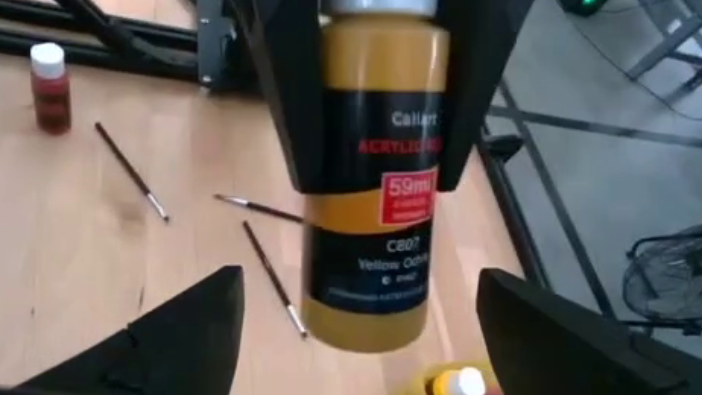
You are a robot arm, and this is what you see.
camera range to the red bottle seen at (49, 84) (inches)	17.4
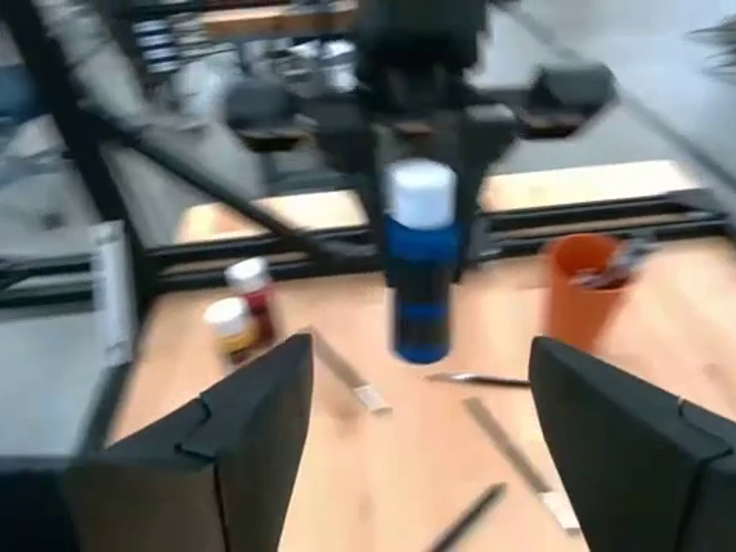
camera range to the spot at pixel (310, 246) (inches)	23.2
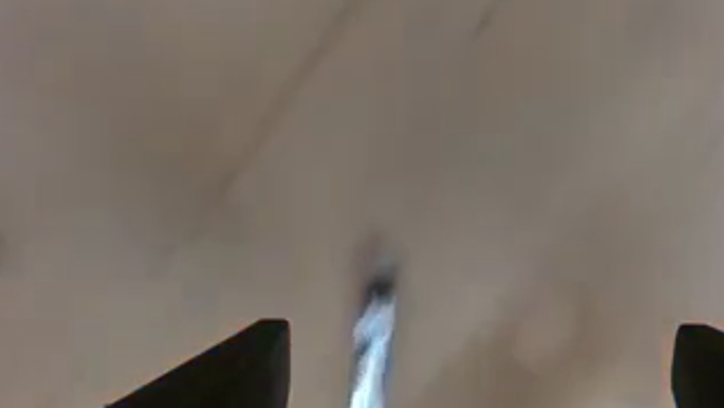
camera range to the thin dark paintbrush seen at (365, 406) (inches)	5.2
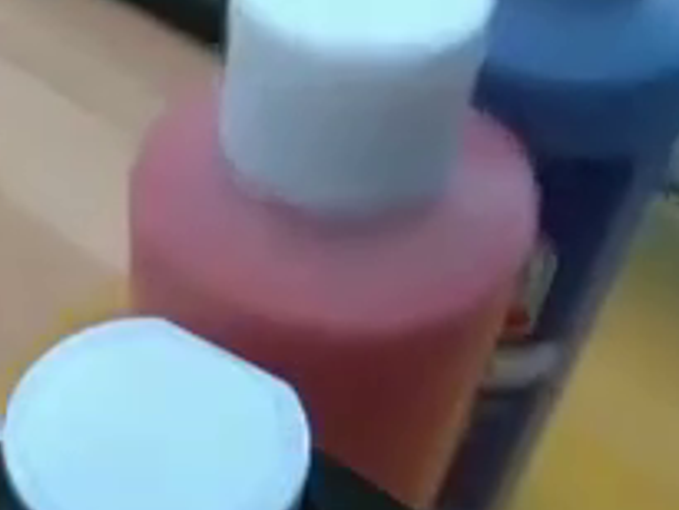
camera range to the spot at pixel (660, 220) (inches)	13.4
